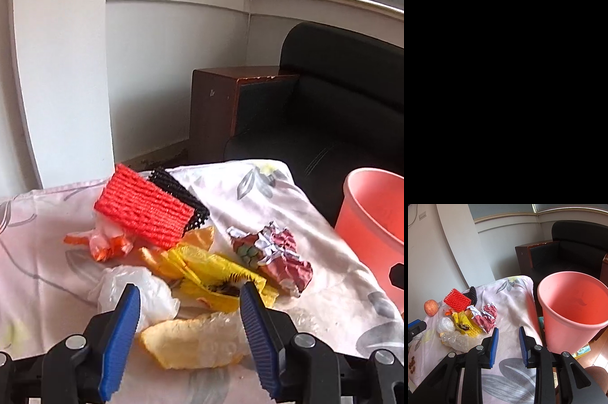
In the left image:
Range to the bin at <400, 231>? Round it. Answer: It's about 17 inches away.
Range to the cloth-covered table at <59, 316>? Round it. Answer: It's about 8 inches away.
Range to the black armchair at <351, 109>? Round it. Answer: It's about 37 inches away.
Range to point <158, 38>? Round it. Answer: It's about 41 inches away.
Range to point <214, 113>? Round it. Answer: It's about 34 inches away.
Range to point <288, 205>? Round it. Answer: It's about 14 inches away.
